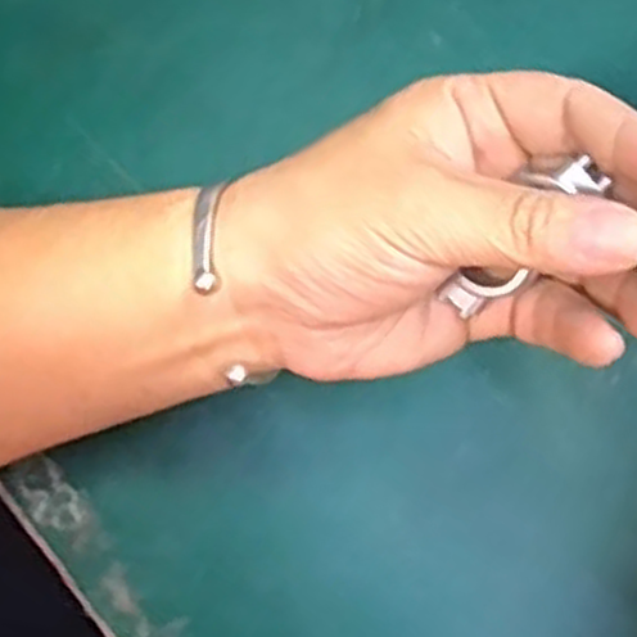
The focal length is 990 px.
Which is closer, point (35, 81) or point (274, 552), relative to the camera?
point (274, 552)

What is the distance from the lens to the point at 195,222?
263 mm

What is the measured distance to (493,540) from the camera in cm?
31.3

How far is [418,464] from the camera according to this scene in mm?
316

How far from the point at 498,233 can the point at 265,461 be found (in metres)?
0.124

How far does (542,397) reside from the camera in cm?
32.3

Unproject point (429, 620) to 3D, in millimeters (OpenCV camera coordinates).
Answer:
(34, 89, 310)

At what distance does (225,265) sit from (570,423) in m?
0.133

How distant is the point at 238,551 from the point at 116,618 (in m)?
0.039

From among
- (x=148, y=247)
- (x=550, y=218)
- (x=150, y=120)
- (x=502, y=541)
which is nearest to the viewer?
(x=550, y=218)

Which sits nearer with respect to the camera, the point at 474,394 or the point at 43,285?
the point at 43,285

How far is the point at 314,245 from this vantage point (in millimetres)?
240

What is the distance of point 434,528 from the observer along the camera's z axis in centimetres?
31.4

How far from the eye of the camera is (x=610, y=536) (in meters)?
0.314

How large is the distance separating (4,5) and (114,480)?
18.2 cm

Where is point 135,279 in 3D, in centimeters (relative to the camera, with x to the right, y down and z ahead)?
(-4.7, -1.1, 26.4)

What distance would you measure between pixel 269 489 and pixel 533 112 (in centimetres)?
14.4

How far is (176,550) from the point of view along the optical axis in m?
0.316

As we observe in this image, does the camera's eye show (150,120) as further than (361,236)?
Yes

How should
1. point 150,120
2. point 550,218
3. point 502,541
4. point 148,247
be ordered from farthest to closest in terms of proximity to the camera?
1. point 150,120
2. point 502,541
3. point 148,247
4. point 550,218

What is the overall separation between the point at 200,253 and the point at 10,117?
13.8cm

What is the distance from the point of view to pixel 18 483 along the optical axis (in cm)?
32.2

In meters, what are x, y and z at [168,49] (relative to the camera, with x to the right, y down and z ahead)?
(-0.054, -0.098, 0.356)
